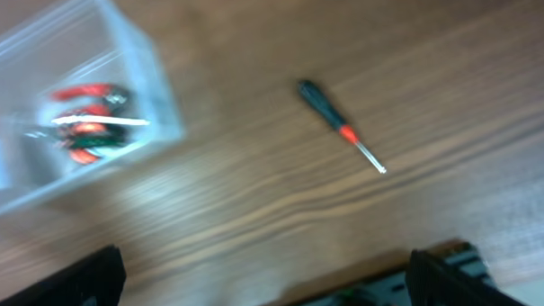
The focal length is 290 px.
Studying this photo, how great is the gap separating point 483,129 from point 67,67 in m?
0.569

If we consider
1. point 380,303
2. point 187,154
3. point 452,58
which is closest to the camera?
point 380,303

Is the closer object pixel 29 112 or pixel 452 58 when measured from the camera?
pixel 452 58

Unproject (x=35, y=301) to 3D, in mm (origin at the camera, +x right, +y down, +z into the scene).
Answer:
(-49, 31, 59)

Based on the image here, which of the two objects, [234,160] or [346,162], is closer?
[346,162]

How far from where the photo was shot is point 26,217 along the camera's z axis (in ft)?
1.473

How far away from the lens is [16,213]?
17.80 inches

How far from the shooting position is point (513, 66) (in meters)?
0.330

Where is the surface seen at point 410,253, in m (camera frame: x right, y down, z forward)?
(0.165, 0.120, 0.350)

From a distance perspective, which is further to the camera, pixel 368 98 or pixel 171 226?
pixel 171 226

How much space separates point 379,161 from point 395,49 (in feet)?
0.445

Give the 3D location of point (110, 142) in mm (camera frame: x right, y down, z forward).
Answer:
(-231, -15, 407)

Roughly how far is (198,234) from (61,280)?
1.131 feet

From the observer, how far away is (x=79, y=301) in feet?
0.237

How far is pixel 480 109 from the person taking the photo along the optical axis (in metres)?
0.336

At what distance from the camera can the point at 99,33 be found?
1.383 feet

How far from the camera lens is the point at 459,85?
0.339 m

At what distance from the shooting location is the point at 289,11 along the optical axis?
37.3 centimetres

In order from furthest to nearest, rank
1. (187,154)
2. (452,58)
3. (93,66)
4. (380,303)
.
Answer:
(93,66)
(187,154)
(452,58)
(380,303)

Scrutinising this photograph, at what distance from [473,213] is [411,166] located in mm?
85

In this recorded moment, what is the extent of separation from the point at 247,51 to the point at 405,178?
253mm

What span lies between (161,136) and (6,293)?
0.399 m

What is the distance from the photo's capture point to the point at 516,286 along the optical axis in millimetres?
331
